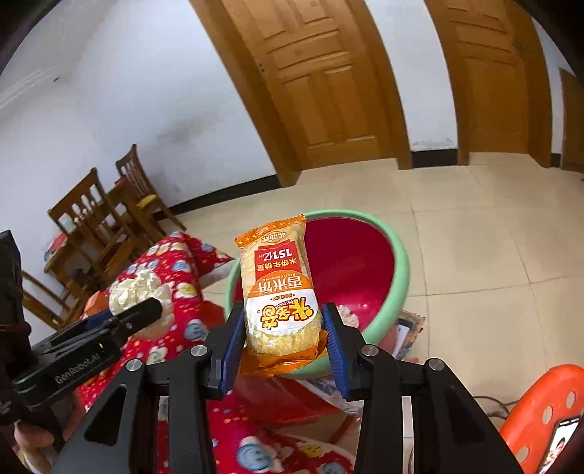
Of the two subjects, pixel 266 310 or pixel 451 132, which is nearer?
pixel 266 310

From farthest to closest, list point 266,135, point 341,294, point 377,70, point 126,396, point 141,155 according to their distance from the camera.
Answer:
point 141,155 → point 266,135 → point 377,70 → point 341,294 → point 126,396

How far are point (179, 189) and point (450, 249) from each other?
2.267m

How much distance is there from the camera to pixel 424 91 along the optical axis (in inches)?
34.84

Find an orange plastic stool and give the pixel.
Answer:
[544, 412]

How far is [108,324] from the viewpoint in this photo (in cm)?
10.4

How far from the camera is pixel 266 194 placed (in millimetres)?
1752

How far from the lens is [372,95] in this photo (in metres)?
1.179

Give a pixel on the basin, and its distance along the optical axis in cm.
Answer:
[356, 261], 38.4 cm

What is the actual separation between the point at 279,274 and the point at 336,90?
1609mm

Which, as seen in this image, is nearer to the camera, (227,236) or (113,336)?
(113,336)

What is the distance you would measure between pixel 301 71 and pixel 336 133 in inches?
21.31

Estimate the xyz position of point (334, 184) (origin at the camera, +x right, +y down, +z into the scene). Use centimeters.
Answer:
(32.3, -44.1, 146.7)

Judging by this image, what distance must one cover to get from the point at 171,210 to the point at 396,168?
2.260 meters

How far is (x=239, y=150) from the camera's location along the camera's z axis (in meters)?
1.576

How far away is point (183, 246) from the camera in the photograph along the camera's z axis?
1.445ft

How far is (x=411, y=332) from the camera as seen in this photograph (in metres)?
0.386

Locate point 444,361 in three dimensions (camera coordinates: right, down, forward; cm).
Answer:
(48.4, 34.3, 50.5)

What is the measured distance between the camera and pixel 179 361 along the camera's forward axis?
65 mm
